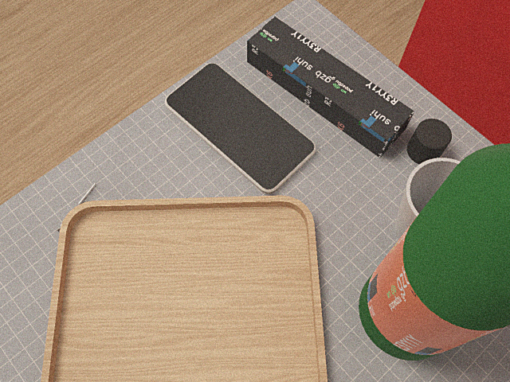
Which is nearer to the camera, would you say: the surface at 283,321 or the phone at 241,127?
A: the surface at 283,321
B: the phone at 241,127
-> A: the surface at 283,321
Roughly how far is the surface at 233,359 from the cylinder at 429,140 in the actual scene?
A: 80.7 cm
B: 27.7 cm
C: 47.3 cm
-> B: 27.7 cm
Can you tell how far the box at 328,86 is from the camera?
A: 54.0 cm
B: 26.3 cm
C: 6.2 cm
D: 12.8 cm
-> A: 54.0 cm
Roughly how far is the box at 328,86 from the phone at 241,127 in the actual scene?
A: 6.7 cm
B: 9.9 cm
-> B: 9.9 cm
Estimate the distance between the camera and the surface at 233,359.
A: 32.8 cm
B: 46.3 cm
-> B: 46.3 cm
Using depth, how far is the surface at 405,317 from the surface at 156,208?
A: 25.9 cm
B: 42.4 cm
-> A: 25.9 cm
